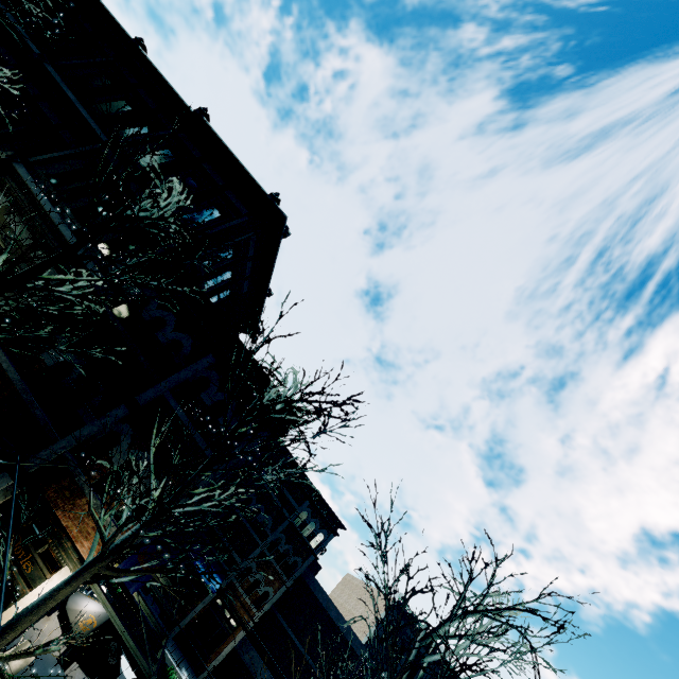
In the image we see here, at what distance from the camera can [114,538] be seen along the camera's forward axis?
5906 millimetres

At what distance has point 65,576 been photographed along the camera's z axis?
8109 mm

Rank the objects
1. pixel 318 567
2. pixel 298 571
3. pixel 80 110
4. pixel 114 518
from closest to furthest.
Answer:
1. pixel 114 518
2. pixel 80 110
3. pixel 298 571
4. pixel 318 567

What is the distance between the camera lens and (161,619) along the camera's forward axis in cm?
2075

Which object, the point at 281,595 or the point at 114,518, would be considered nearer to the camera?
the point at 114,518

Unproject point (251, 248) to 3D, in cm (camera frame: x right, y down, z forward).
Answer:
(-386, -400, 1496)

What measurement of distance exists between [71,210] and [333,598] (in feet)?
140

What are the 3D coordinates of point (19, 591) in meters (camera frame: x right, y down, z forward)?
(-7.44, 5.86, 7.90)

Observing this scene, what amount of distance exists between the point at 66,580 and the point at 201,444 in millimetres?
4370

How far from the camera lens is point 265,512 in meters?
24.7

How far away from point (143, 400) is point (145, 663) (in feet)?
21.8

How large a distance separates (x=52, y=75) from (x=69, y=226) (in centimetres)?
732

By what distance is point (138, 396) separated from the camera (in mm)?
10016

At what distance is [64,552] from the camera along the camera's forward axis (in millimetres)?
8234

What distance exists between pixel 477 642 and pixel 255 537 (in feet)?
68.6

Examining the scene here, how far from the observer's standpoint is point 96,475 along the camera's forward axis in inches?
357

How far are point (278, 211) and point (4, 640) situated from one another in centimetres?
1308

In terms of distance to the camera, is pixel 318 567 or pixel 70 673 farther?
pixel 318 567

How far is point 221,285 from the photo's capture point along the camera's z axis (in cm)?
1608

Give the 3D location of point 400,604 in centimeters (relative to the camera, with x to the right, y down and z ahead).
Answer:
(501, 2175, 2789)

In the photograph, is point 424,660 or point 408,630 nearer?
point 424,660

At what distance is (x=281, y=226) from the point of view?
13.9m

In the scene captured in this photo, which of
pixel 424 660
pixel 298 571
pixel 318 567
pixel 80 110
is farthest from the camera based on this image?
pixel 318 567
